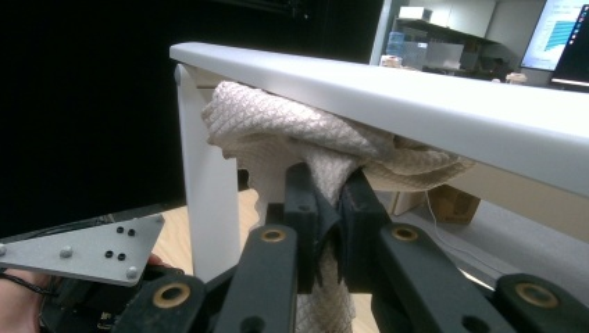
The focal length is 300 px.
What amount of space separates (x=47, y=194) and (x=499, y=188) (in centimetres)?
193.6

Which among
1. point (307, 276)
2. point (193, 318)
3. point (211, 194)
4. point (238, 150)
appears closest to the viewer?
point (193, 318)

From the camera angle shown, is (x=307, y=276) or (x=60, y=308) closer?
(x=307, y=276)

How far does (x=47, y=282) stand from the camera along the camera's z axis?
0.170 meters

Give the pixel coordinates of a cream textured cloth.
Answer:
(278, 131)

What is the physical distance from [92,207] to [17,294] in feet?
4.191

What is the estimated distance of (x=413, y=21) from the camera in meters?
4.085

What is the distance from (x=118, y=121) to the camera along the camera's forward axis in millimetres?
1128

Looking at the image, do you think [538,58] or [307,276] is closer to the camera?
[307,276]

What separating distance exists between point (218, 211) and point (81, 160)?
3.869 feet

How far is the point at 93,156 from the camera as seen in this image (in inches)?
44.84

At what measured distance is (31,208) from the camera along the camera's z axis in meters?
1.108

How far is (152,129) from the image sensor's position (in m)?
1.210

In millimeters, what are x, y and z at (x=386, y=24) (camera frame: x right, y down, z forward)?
(1191, -1829, 3856)

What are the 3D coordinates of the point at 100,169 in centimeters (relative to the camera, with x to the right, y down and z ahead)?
(-76.0, 1.3, 118.1)

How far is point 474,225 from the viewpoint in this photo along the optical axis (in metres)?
1.899

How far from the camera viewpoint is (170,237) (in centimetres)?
48.4

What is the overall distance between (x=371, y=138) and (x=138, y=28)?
3.914 feet
